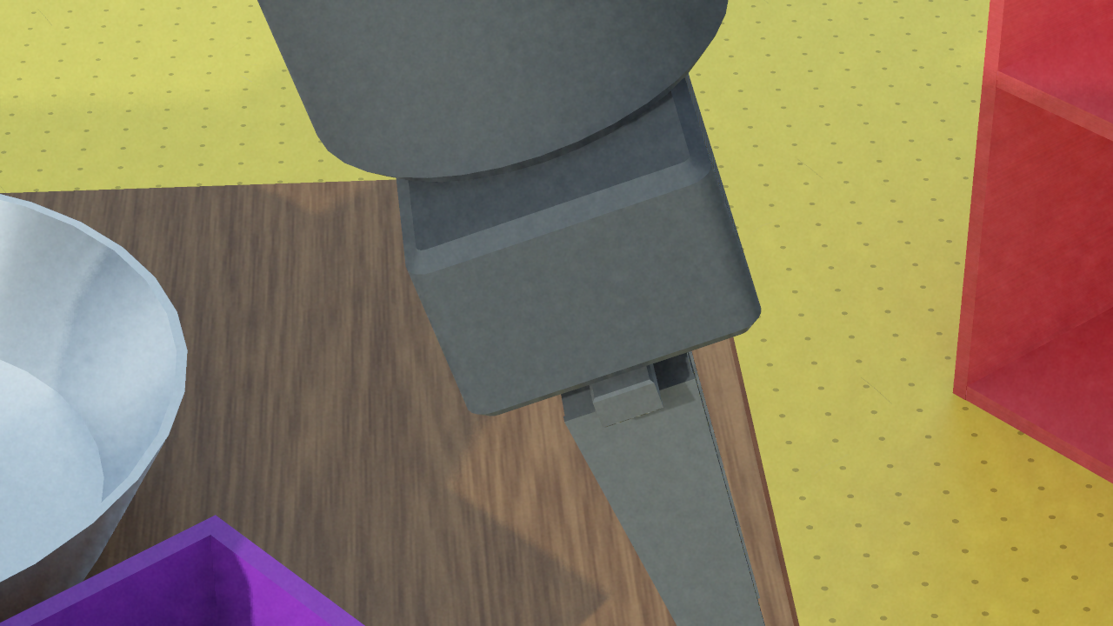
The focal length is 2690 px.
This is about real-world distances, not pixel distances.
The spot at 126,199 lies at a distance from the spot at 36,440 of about 14.9cm.
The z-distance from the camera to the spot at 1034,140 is 187.7cm.
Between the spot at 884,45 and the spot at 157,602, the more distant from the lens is the spot at 884,45.
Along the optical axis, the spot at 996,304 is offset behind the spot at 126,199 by 101.1cm.
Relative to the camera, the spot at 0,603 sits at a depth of 68.3cm.
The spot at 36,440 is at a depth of 79.4cm.
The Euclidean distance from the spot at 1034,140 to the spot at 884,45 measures 57.5cm.
